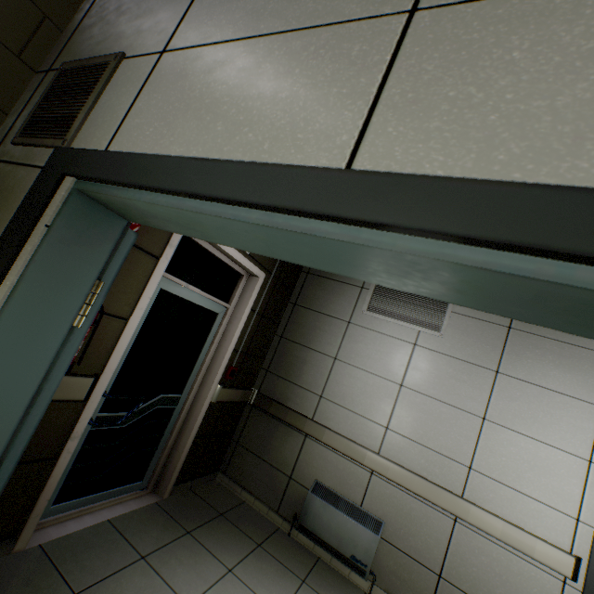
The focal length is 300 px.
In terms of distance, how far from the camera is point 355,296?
3850 millimetres

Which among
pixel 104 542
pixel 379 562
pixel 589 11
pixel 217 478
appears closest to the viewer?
pixel 589 11

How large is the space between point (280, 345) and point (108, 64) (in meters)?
3.33

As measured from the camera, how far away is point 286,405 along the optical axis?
3.74 meters

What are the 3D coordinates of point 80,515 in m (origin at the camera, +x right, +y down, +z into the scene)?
(-1.74, 1.76, 2.39)

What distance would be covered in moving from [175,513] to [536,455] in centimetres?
342

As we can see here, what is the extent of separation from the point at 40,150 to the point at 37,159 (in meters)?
0.04

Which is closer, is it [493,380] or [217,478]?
[493,380]

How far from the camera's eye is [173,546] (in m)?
2.46

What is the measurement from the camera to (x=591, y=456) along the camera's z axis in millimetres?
2588

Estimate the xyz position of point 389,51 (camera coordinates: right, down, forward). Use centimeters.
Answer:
(19, -51, 61)

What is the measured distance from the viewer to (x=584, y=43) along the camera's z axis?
0.46 meters

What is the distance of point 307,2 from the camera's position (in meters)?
0.77

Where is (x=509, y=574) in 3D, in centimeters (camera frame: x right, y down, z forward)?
(182, 239, 255)

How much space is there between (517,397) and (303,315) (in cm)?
248

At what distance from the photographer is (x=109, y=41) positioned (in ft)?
3.95

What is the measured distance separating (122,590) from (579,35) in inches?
125

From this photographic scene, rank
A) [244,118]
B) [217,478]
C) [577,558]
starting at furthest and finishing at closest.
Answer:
[217,478]
[577,558]
[244,118]

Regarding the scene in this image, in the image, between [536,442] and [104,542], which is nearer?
[104,542]

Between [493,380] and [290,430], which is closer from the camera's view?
[493,380]

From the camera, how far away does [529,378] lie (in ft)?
9.57

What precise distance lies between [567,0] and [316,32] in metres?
0.48

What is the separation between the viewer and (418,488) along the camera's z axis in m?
2.94
